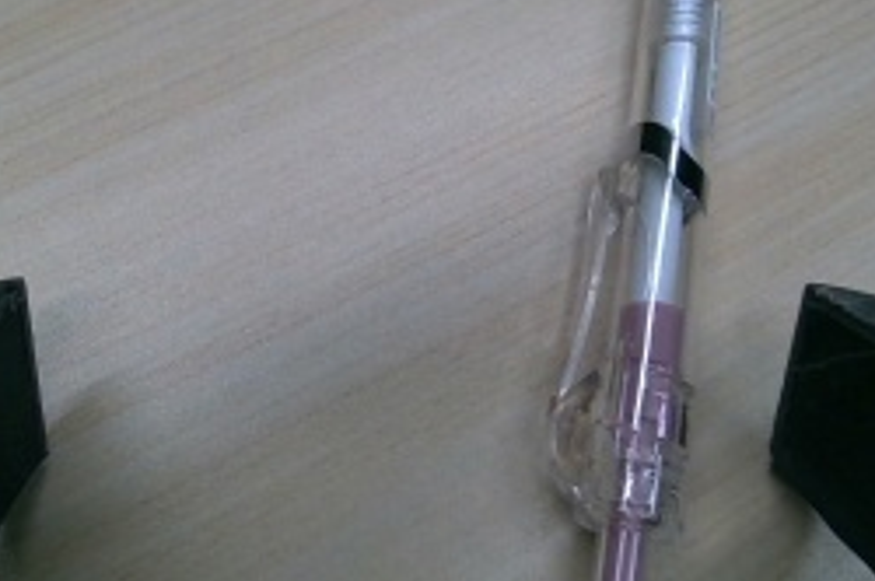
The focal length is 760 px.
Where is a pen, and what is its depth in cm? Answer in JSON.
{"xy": [649, 274], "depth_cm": 10.5}
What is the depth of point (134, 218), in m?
0.115
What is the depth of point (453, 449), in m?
0.101
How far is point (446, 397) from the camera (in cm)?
10.4
